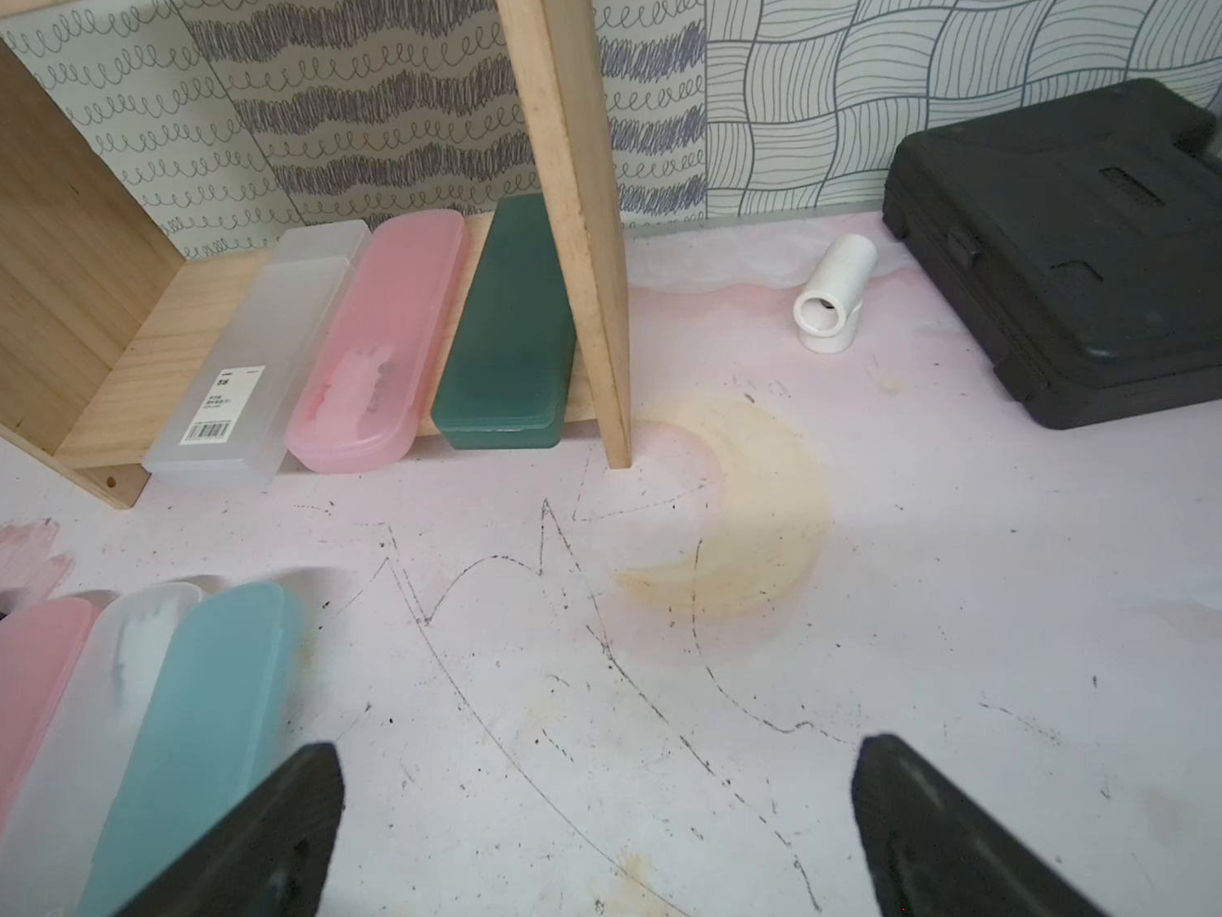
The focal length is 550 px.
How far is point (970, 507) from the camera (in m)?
0.312
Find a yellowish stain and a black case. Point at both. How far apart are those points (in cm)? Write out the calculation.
Yellowish stain: at (755, 555), depth: about 31.8 cm
Black case: at (1142, 288), depth: about 29.5 cm
Difference in the image plane: about 24.4 cm
Depth difference = 31.8 - 29.5 = 2.3 cm
Distance = sqrt(difference in the image plane^2 + depth difference^2) = sqrt(24.4^2 + 2.3^2) = 24.5 cm
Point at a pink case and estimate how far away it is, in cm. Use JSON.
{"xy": [362, 401], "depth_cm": 32.1}
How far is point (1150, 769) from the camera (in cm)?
23.4
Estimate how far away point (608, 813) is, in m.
0.259
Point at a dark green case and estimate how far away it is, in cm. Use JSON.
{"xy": [509, 360], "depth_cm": 31.2}
